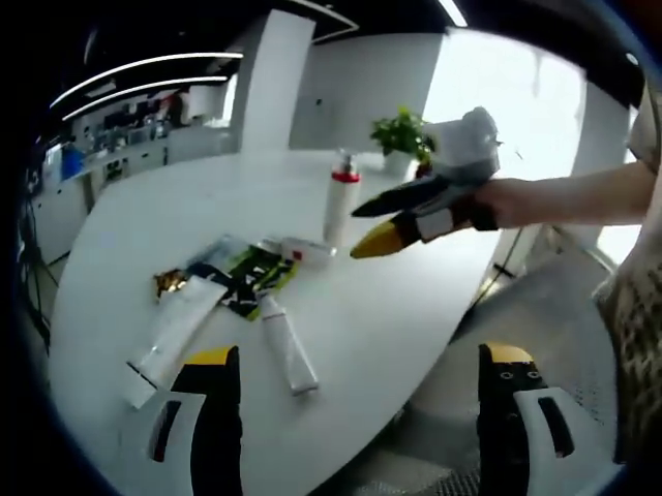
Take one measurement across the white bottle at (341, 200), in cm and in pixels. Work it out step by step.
Actual size ≈ 4.1 cm
Endpoints: (328, 198), (355, 202)
Apparent size = sqrt((355 - 328)^2 + (202 - 198)^2) = 27 px
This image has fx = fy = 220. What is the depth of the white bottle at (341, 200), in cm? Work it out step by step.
Distance from the camera = focal length * actual size / apparent size = 220 * 4.1 / 27 = 33.4 cm
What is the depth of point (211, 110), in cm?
340.2
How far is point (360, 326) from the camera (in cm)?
24.9
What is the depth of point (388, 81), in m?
2.07
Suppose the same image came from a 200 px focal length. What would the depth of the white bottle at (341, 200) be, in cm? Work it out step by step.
Distance from the camera = focal length * actual size / apparent size = 200 * 4.1 / 27 = 30.4 cm
